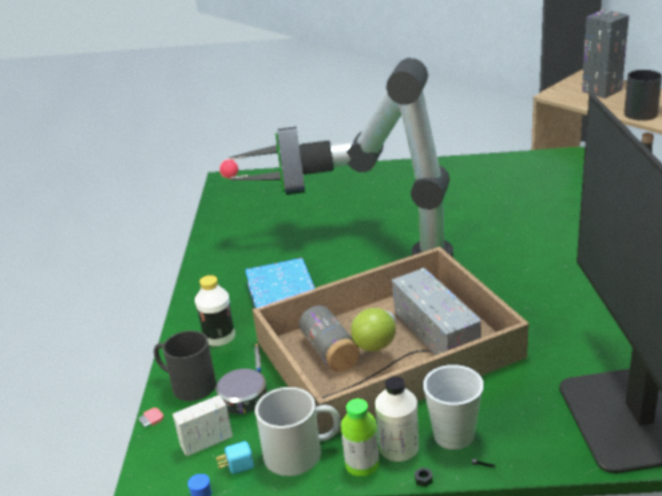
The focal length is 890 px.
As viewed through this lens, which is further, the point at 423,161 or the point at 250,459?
the point at 423,161

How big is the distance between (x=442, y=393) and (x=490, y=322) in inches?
10.70

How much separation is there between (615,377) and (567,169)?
2.614 ft

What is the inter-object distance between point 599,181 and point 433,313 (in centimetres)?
37.2

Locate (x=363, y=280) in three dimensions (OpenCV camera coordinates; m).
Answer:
(0.062, 0.062, 1.709)

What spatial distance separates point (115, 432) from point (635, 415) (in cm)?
179.3

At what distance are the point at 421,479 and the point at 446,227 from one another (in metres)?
0.76

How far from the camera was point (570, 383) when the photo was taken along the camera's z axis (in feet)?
4.87

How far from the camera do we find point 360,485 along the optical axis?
1346mm

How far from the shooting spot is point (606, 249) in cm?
140.1

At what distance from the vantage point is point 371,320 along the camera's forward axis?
1.52m

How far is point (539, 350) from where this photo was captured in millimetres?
1580

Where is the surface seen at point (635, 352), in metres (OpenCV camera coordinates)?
(0.464, 0.159, 1.334)

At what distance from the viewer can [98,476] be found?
2586 mm

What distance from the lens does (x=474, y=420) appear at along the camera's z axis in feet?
4.49

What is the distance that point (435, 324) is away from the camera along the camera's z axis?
5.065ft

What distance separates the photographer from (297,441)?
134.5 cm

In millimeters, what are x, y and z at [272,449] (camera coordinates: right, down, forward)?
(-90, 309, 1358)

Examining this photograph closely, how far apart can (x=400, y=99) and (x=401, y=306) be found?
386mm
